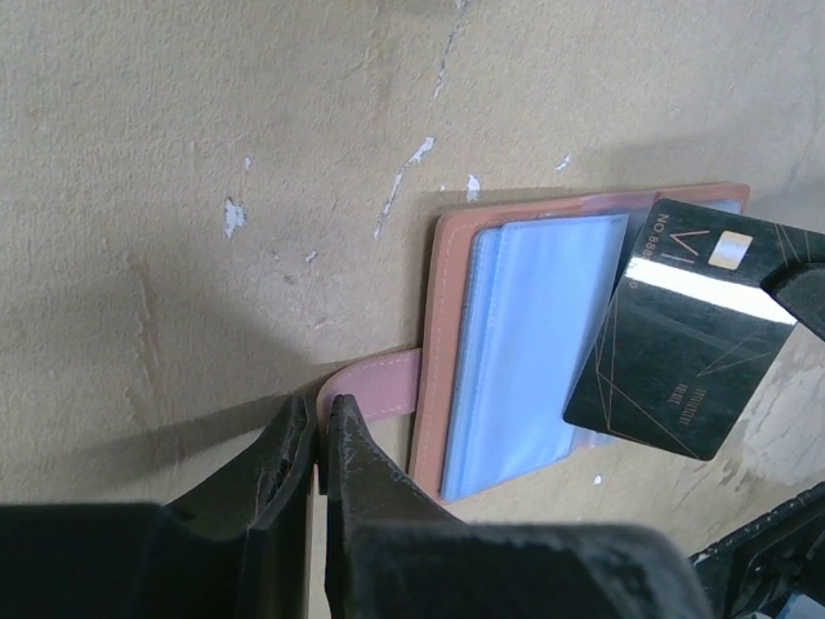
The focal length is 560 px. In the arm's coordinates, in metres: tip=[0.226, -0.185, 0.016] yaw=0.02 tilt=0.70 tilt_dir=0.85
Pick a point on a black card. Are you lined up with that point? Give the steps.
Black card: at (696, 329)
Where the gripper would land, going straight down: (310, 395)
Error right in the picture ~ 0.122 m
Error up in the picture ~ 0.010 m
Picture right, in the arm's axes = (cos(yaw), sin(yaw)) = (cos(0.02), sin(0.02)) = (1.000, 0.020)
Picture up, in the arm's axes = (-sin(yaw), cos(yaw)) = (-0.020, 1.000)
Move = error right * picture right + error up * picture up = 0.122 * (1.000, 0.020) + 0.010 * (-0.020, 1.000) = (0.122, 0.012) m
Goal = tip + move = (0.226, -0.185) + (0.122, 0.012) = (0.348, -0.173) m
Distance to move = sqrt(0.122**2 + 0.012**2) = 0.123 m
Lined up (within 0.02 m)? 0.123 >= 0.02, so no
